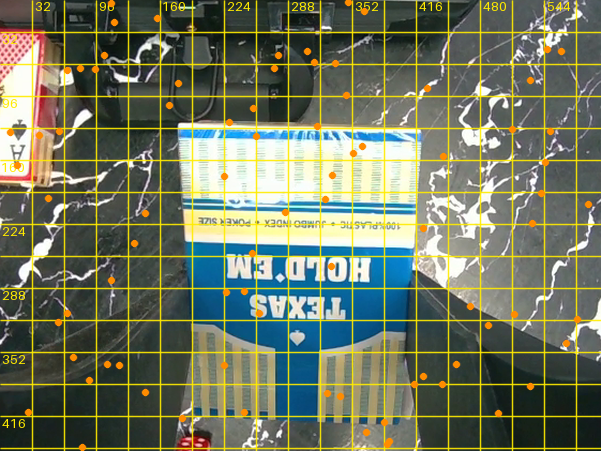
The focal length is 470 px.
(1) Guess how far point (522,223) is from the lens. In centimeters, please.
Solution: 28.6
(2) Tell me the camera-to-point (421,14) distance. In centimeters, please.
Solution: 25.5
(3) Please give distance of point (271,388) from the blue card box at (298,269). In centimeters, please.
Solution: 3.8
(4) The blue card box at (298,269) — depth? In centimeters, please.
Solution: 13.0
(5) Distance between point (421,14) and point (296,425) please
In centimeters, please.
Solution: 24.8
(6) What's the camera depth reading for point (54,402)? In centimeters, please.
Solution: 6.3
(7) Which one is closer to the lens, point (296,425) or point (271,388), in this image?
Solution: point (271,388)
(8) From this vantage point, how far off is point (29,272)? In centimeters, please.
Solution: 28.3
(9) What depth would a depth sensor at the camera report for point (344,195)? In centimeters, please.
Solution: 12.5
